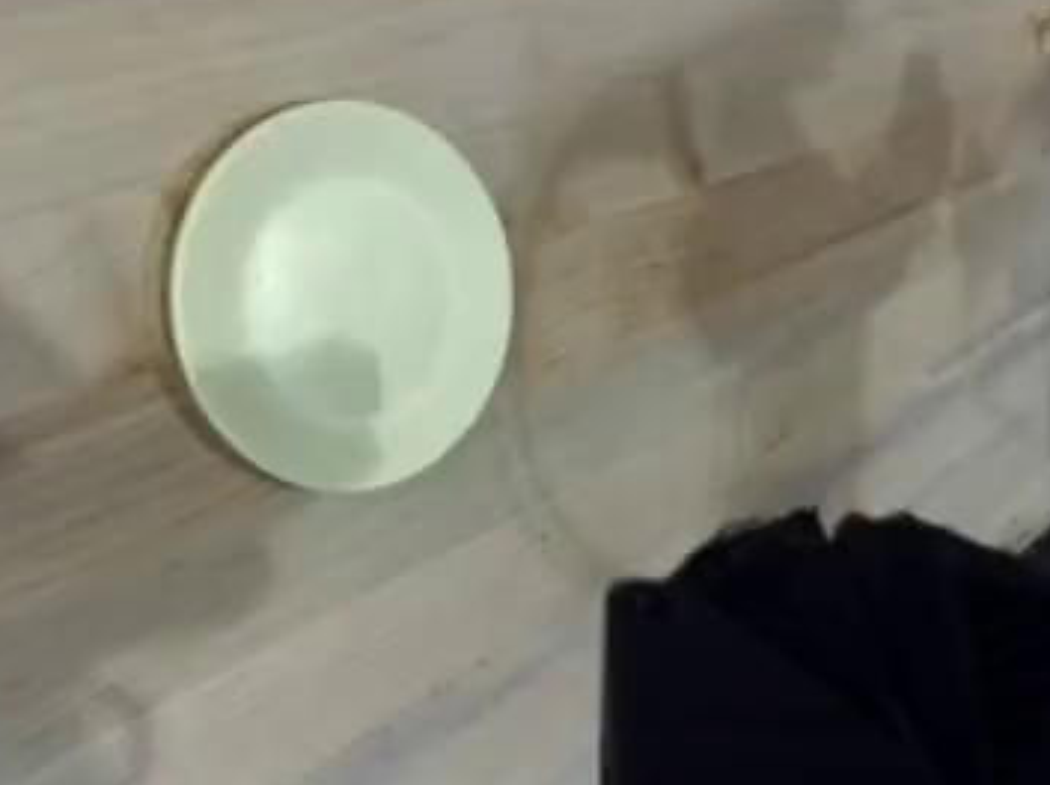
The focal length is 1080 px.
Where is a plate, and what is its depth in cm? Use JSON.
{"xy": [340, 248], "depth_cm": 32.1}
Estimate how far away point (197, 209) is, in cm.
28.6
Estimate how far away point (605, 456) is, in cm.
41.7
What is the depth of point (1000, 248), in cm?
60.9
